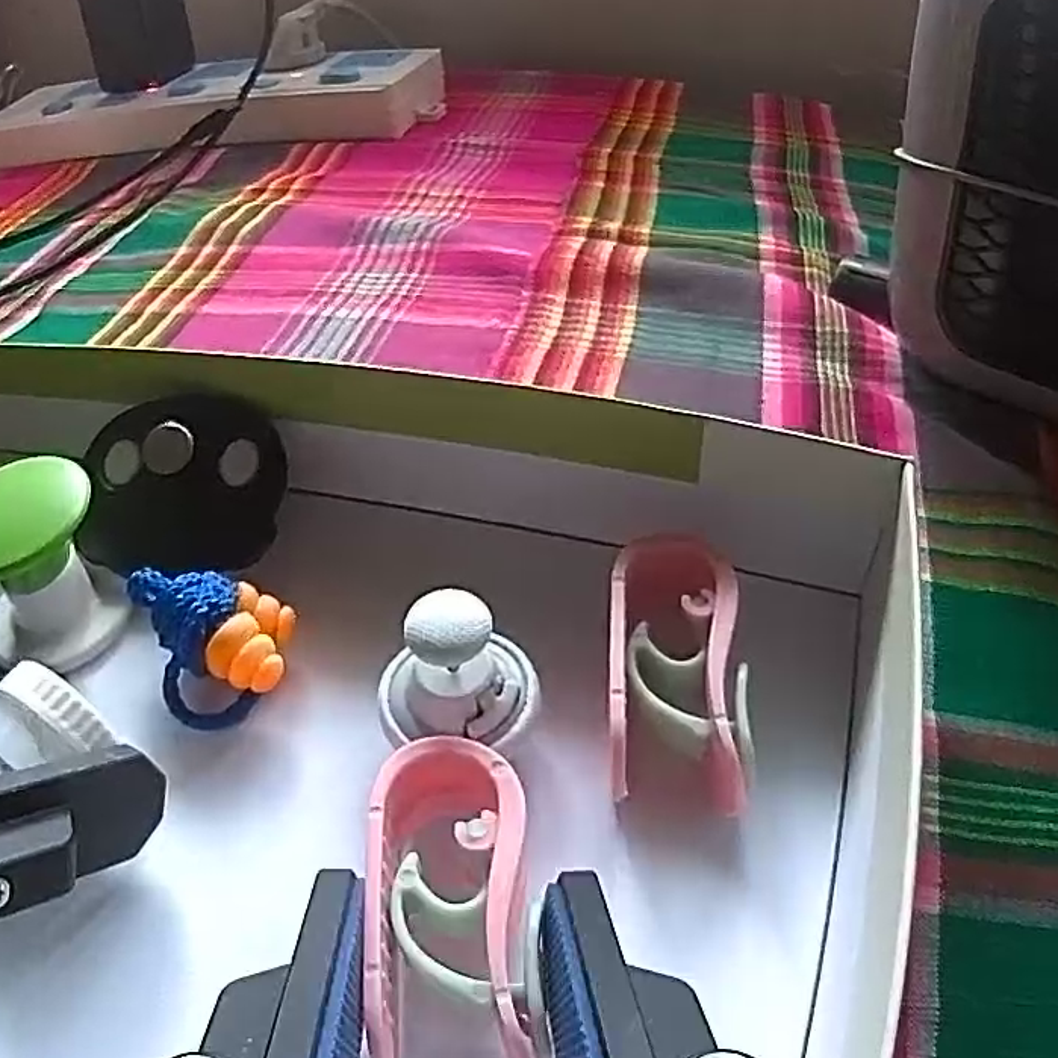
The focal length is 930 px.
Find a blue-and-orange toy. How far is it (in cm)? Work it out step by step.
Position in the image: (221, 630)
Edge pixels: (208, 730), (212, 571)
Size in pixels = √((212 - 208)² + (730 - 571)²) = 159 px
Actual size ≈ 2.8 cm
Depth = focal length · actual size / size in pixels = 930 · 2.8 / 159 = 16.4 cm
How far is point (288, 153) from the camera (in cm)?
35.1
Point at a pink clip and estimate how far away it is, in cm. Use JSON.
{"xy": [432, 781], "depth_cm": 13.0}
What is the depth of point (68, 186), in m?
0.374
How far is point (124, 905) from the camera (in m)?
0.142
